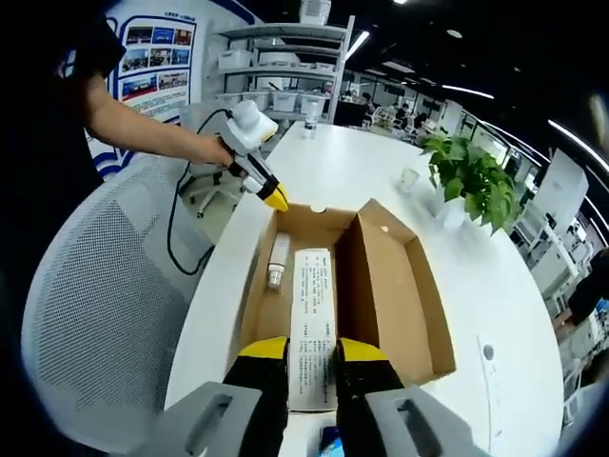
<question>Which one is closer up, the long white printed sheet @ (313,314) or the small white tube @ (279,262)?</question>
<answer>the long white printed sheet</answer>
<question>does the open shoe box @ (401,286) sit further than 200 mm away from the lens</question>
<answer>yes</answer>
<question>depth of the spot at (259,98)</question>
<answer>1651 mm</answer>
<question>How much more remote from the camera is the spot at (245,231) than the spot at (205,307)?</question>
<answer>136 mm</answer>
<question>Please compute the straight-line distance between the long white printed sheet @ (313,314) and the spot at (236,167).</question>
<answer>269 mm</answer>
